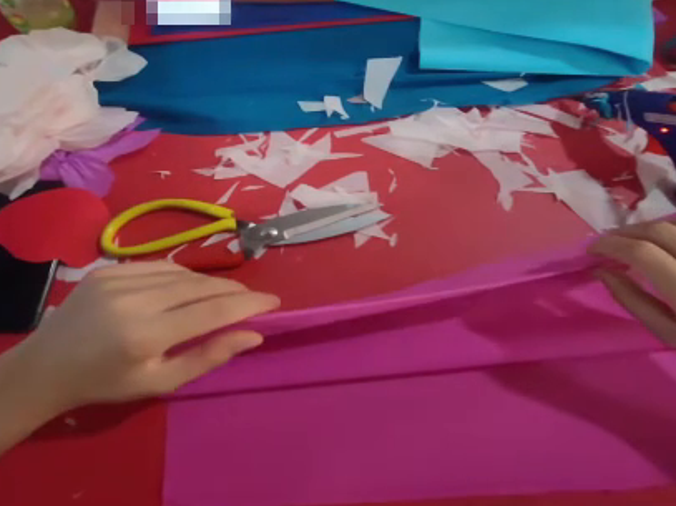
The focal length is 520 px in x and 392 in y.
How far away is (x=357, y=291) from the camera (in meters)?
0.375

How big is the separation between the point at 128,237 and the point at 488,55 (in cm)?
36.8

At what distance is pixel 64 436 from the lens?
346 mm

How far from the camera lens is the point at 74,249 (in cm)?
38.2

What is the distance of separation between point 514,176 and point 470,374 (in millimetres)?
194

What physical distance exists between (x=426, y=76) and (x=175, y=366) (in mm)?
362

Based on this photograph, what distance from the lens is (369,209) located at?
400 millimetres

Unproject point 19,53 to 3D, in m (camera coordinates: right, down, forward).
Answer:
(-0.284, -0.231, 0.400)

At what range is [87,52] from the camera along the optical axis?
0.401 m

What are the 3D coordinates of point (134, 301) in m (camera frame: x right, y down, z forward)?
(-0.094, 0.028, 0.247)

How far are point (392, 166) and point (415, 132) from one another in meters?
0.044

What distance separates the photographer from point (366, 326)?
357mm

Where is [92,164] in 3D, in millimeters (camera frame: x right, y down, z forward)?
(-201, -93, 404)

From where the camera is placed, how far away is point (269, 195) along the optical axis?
15.87 inches

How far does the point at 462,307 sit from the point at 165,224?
0.725 ft

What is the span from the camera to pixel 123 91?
41.9 cm

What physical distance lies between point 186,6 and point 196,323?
39.1cm

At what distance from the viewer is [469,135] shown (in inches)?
16.66
